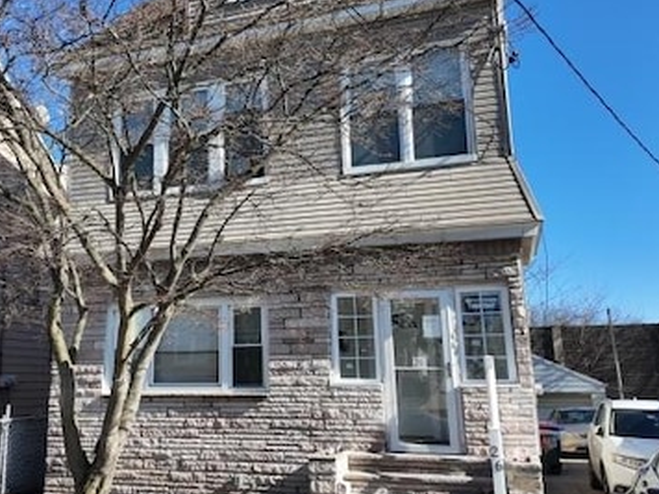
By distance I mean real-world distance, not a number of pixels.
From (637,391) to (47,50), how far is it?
95.4 feet

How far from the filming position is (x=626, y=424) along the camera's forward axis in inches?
464

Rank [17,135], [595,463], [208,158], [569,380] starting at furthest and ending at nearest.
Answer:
1. [569,380]
2. [595,463]
3. [208,158]
4. [17,135]

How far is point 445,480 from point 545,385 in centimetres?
2079

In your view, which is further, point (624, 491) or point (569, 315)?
point (569, 315)

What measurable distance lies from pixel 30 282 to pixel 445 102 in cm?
731

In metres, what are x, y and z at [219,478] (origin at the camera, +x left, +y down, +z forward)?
(1.54, 3.23, 9.73)

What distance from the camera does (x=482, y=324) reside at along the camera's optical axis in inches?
378

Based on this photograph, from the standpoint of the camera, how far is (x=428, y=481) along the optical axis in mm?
8765

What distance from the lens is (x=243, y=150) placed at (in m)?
8.38

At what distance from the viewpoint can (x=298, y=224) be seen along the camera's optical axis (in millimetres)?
10225

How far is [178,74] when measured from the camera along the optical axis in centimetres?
680

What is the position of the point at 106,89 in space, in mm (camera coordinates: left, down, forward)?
(2233, -1584, 6788)

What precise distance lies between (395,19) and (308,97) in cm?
310

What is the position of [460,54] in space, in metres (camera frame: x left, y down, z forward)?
(-1.80, -2.71, 10.17)

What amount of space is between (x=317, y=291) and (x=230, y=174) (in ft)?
8.37

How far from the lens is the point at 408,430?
961cm

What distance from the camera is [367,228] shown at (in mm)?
9838

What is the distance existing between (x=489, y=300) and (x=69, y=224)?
5566 millimetres

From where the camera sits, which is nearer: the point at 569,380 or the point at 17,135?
the point at 17,135

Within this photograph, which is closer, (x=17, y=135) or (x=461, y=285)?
(x=17, y=135)

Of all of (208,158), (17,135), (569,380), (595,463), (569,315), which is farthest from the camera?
(569,315)

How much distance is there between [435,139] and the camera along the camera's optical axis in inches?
403
